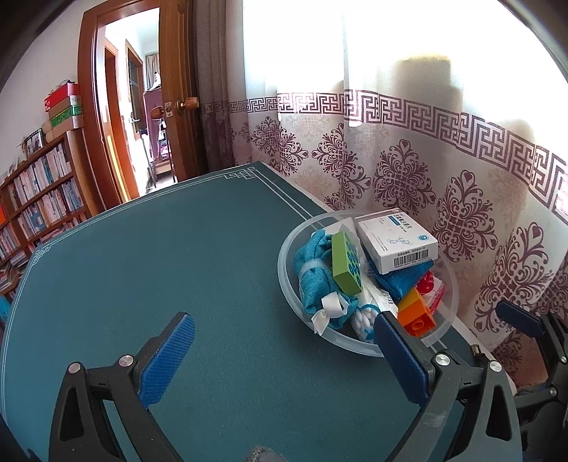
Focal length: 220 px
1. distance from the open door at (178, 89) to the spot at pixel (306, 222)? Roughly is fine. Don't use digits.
Seventy-four centimetres
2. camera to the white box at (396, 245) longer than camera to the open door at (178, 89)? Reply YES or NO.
NO
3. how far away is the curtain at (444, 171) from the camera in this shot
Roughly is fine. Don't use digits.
Twenty-four centimetres
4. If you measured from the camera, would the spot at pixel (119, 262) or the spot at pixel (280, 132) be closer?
The spot at pixel (119, 262)
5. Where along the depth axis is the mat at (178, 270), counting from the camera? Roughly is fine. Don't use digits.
Twenty-eight centimetres
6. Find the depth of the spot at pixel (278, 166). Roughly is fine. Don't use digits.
Seventy-four centimetres
